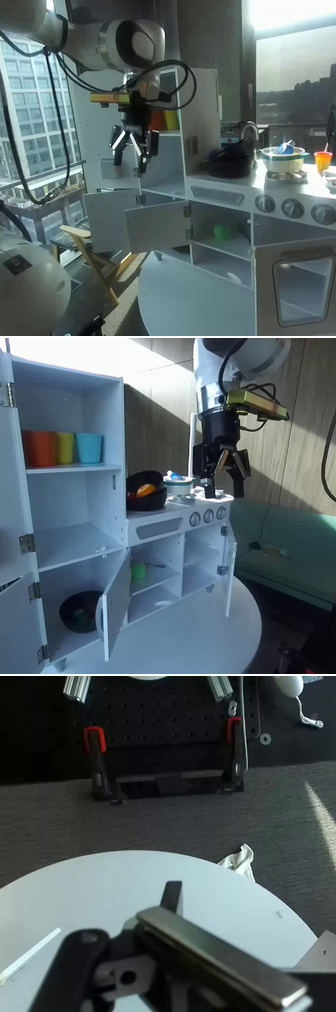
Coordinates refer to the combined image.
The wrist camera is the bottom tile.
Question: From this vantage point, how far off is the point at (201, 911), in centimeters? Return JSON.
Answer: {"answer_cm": 74.3}

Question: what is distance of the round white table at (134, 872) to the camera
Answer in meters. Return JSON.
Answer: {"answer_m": 0.744}

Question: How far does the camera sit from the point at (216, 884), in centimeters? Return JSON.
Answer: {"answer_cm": 73.9}

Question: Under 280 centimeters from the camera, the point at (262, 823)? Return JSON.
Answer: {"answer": true}

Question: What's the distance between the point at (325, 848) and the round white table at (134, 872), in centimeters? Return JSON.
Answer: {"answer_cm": 116.9}

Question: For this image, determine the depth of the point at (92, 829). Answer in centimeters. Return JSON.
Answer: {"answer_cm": 158.1}

